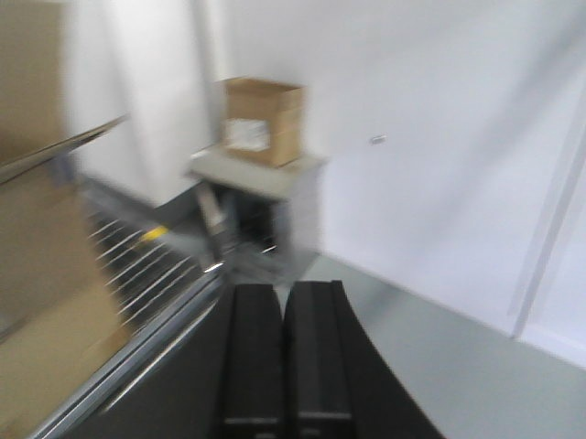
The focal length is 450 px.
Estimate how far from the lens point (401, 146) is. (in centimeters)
111.3
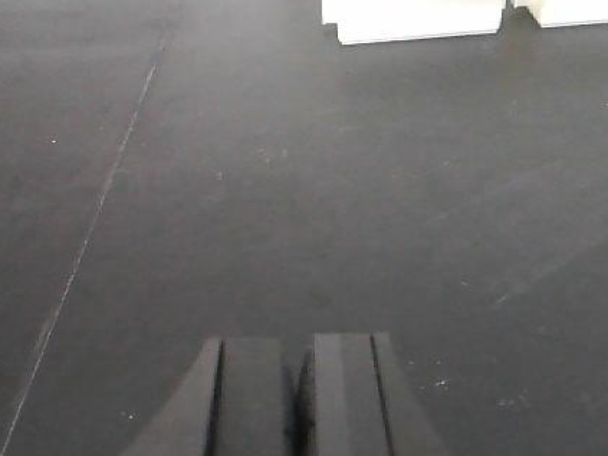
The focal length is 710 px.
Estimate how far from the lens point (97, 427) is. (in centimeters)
28.6
